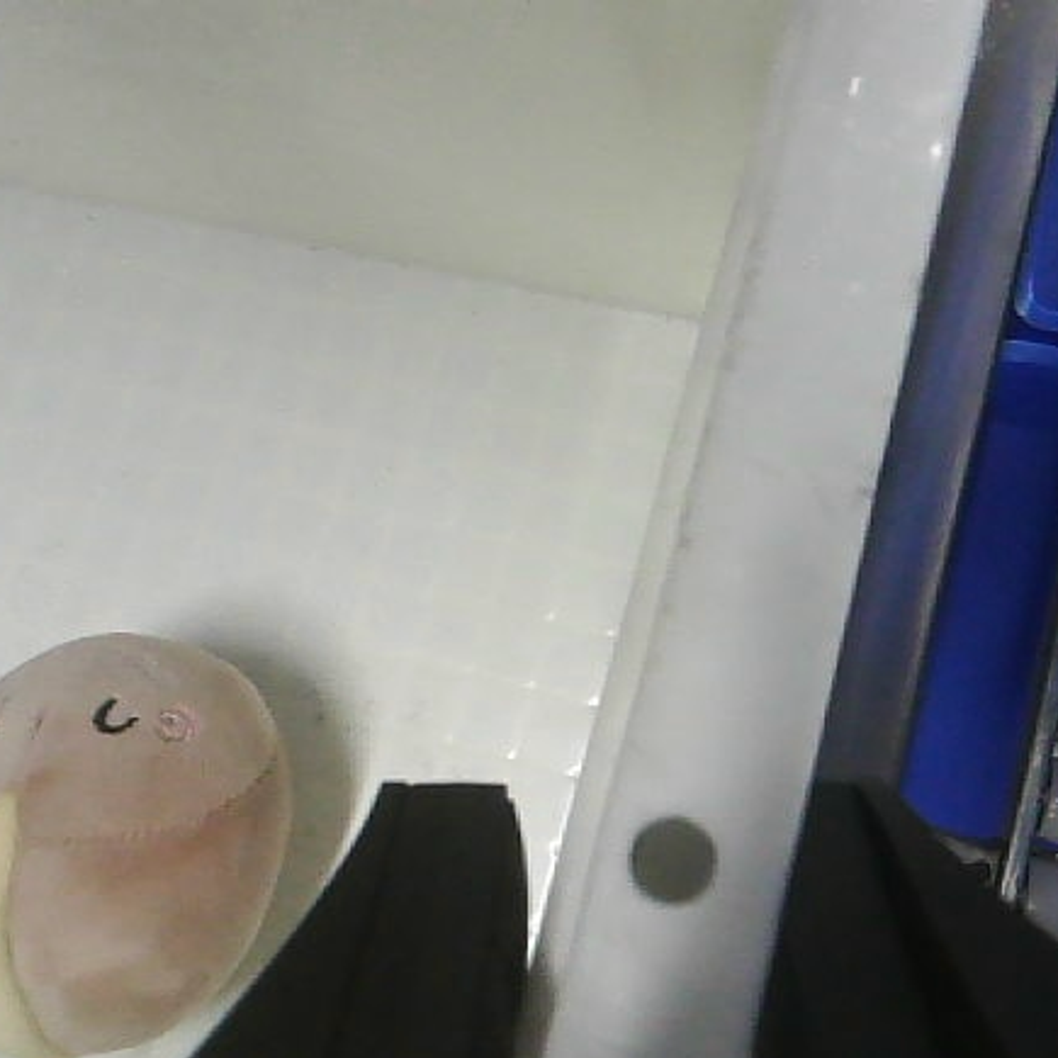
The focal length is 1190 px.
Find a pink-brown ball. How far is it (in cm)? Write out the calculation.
Location: (105, 840)
Edge pixels: (41, 654), (179, 1026)
Apparent size = √((179 - 41)² + (1026 - 654)²) = 397 px
Real size ≈ 8.8 cm
Distance from the camera = focal length × real size / apparent size = 1190 × 8.8 / 397 = 26.4 cm
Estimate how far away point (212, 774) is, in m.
0.266
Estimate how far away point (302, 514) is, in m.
0.345
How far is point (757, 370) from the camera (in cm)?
11.2
